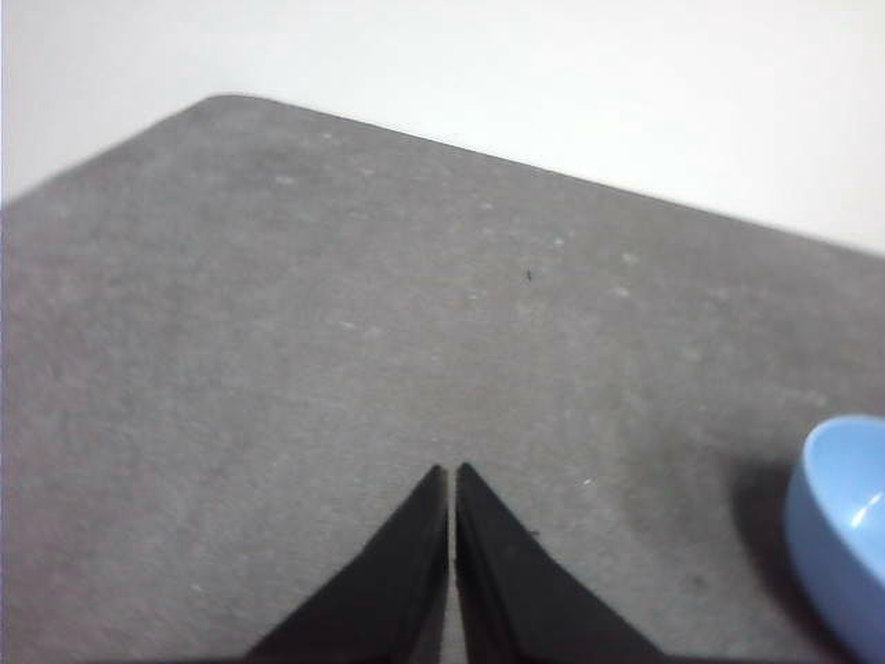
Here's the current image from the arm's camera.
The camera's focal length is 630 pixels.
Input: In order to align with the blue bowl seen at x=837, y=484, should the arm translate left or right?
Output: right
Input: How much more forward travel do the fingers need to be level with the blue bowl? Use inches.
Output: 6.1 inches
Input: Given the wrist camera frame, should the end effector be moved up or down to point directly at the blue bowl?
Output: down
